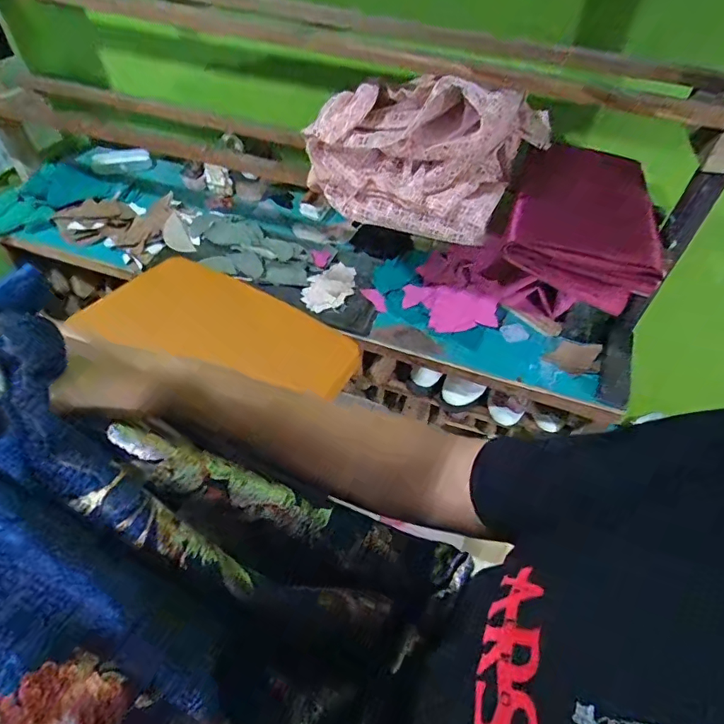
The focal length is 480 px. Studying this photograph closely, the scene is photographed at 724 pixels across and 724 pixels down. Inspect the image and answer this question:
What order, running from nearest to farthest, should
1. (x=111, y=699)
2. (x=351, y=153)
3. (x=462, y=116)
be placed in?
1. (x=111, y=699)
2. (x=462, y=116)
3. (x=351, y=153)

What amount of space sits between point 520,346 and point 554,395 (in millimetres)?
120

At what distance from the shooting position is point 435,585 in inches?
14.49

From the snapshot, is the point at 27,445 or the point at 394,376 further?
the point at 394,376

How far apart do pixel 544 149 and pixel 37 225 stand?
1118mm

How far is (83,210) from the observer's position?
1.158 meters

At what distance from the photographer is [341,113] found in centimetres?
72.4

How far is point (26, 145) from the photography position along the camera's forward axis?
121.1cm

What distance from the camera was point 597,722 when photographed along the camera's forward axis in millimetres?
176

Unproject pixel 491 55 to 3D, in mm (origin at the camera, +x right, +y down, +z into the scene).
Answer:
(198, -468, 738)

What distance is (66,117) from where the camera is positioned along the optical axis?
117.3 centimetres

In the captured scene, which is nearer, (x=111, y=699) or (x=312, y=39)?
(x=111, y=699)

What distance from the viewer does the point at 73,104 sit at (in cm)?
113.7

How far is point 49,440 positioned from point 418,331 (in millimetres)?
875

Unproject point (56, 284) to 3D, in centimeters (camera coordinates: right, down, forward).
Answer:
(-81.7, -20.7, 129.0)

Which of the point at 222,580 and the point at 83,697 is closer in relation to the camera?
the point at 83,697

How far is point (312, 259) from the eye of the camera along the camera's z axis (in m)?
1.093

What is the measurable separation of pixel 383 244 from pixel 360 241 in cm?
5.5

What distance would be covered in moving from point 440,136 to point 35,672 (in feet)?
2.416

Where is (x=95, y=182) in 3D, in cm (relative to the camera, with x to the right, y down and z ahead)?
(-71.1, -47.7, 128.6)

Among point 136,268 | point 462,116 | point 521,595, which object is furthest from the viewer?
point 136,268

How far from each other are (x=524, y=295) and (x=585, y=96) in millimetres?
462

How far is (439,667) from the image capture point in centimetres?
32.1
